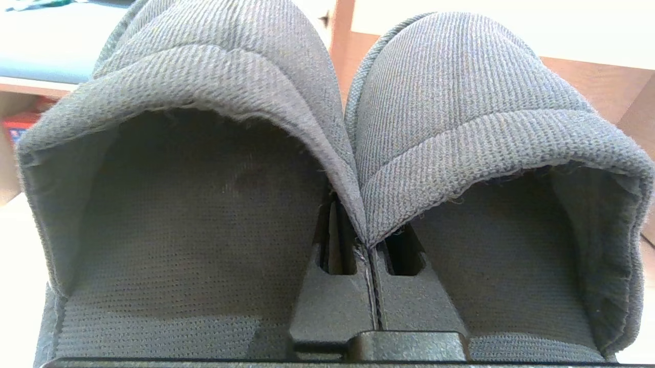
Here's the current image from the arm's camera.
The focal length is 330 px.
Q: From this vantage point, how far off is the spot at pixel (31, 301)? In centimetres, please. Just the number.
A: 74.1
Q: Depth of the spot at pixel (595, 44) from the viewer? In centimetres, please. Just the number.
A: 63.4
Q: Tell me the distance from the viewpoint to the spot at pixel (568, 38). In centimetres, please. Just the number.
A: 62.7
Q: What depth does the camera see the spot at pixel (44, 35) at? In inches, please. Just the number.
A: 24.8
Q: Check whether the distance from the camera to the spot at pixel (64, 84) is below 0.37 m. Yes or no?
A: no
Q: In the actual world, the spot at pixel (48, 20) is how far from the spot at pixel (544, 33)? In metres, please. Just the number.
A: 0.977
